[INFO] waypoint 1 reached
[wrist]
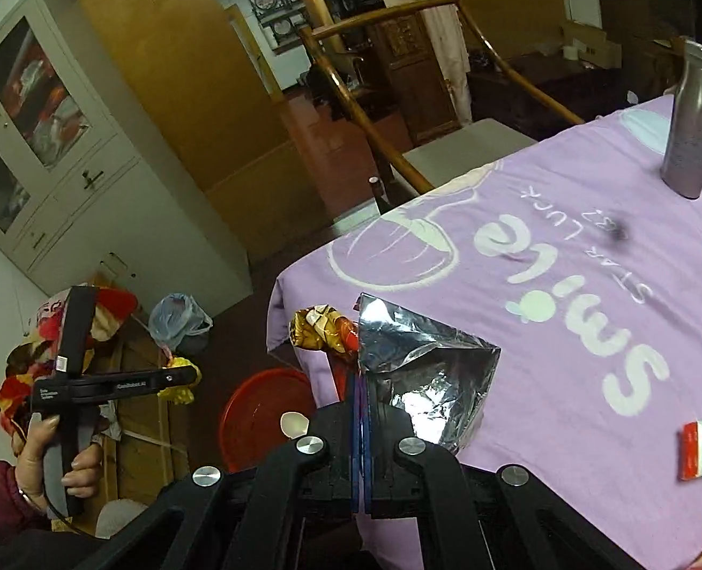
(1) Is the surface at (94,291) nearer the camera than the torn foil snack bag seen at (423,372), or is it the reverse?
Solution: The torn foil snack bag seen at (423,372).
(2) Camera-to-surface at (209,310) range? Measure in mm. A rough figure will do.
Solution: 1478 millimetres.
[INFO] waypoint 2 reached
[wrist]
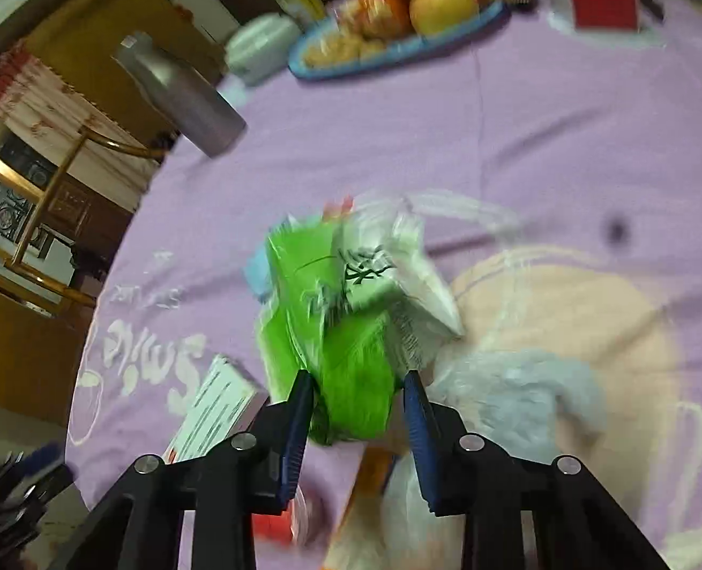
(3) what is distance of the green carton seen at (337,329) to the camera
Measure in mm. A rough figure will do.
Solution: 120 millimetres.
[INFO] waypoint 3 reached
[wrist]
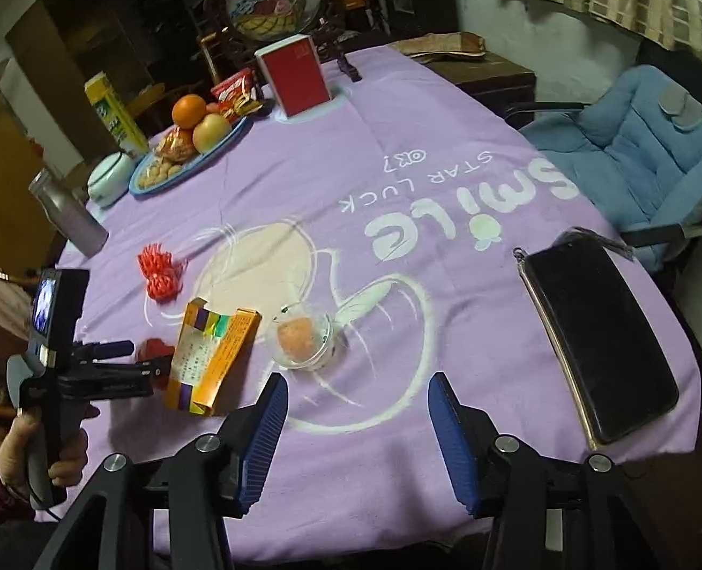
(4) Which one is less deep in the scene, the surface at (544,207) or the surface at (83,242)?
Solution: The surface at (544,207).
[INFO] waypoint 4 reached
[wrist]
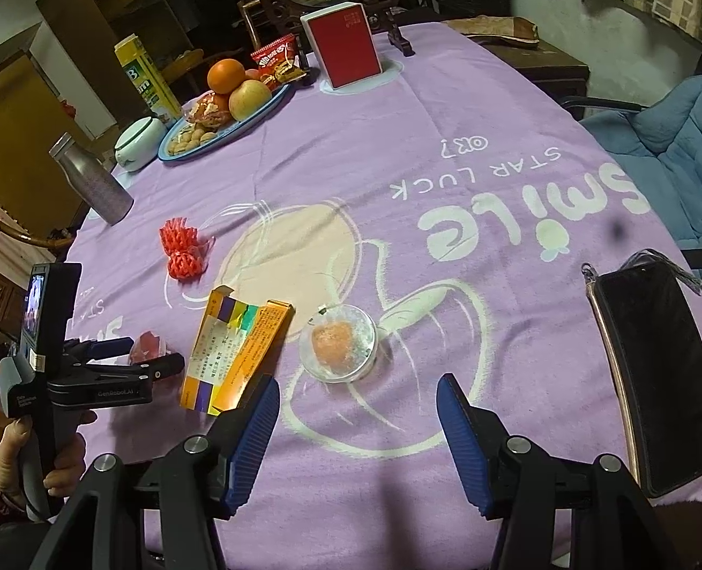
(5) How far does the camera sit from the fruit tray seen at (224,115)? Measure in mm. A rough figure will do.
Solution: 516 millimetres.
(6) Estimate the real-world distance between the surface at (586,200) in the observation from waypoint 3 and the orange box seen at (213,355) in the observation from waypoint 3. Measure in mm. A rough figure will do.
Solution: 404 millimetres.
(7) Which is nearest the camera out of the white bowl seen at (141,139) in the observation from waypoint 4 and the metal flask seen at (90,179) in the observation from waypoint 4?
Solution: The metal flask.
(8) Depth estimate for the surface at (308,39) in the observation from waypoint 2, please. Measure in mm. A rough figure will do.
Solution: 410 millimetres.
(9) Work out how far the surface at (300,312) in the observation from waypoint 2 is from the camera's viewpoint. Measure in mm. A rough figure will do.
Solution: 123 millimetres.
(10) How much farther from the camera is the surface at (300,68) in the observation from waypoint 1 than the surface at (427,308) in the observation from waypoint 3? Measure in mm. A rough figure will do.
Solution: 3708 millimetres.
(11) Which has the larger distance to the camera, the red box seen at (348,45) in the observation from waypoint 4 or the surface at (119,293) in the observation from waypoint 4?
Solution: The red box seen at (348,45) in the observation from waypoint 4.
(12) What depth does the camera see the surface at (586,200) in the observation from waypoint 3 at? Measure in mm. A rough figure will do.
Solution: 271 millimetres.
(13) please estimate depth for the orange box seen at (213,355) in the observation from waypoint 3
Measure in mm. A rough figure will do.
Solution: 286 millimetres.
